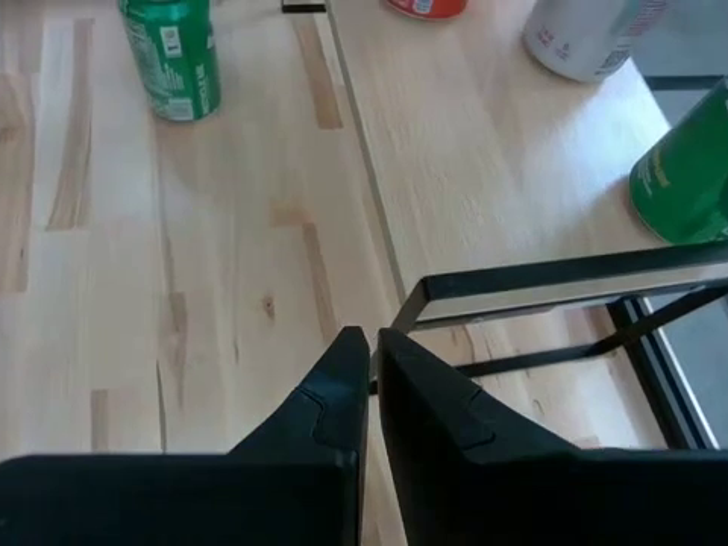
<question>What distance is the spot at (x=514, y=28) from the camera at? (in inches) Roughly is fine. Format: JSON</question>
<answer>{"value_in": 13}</answer>
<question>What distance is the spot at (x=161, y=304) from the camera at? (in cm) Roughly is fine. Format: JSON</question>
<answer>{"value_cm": 36}</answer>
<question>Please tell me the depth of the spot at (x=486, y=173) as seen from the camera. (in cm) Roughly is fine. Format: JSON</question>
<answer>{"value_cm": 27}</answer>
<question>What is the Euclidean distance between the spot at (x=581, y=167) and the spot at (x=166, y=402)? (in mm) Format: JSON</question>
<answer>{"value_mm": 300}</answer>
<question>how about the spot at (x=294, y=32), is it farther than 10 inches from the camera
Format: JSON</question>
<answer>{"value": true}</answer>
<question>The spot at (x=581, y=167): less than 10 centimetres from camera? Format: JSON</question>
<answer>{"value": false}</answer>
